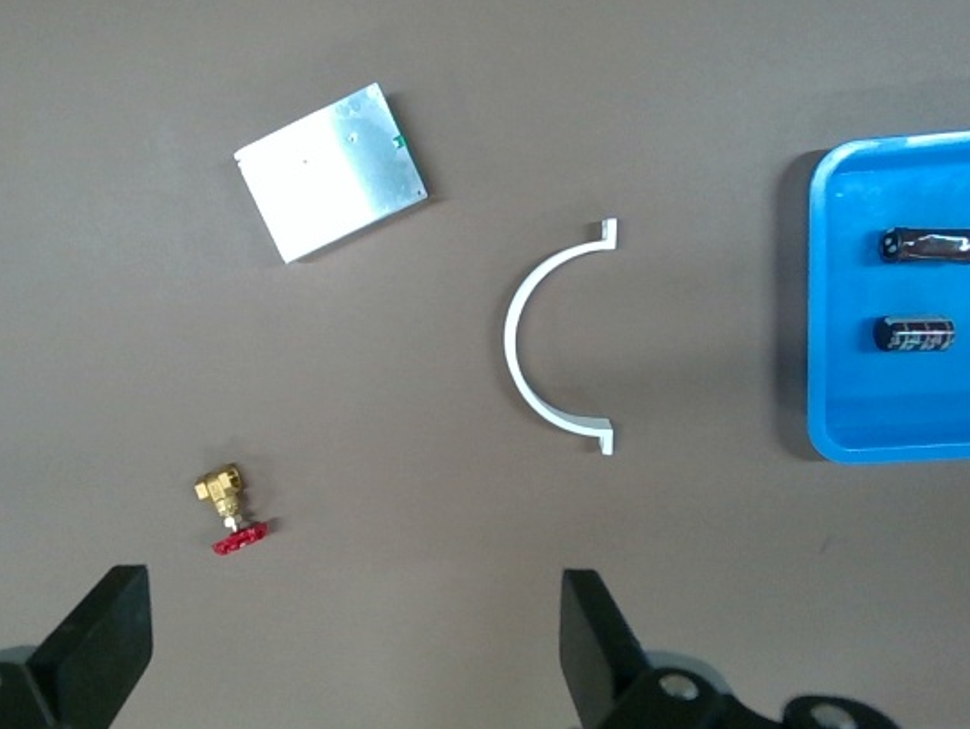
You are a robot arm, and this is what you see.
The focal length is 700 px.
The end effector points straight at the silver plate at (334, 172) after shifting 4 cm left and 16 cm up.
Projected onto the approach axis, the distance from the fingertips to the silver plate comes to 42 cm.
